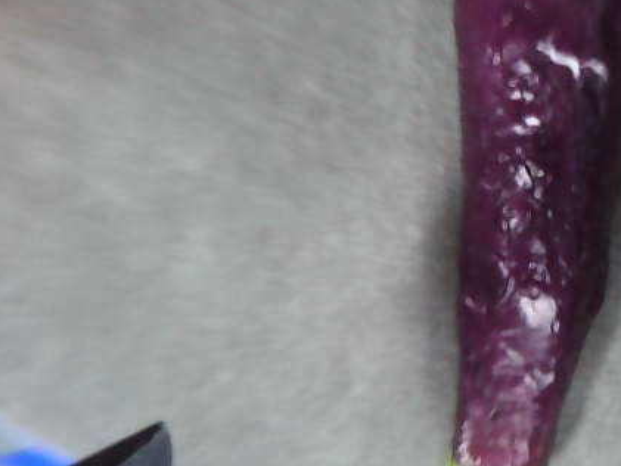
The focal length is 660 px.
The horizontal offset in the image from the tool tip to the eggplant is 2.9 cm to the right.
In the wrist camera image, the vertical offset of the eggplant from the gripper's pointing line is 7.7 cm up.
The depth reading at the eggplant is 13.6 cm.
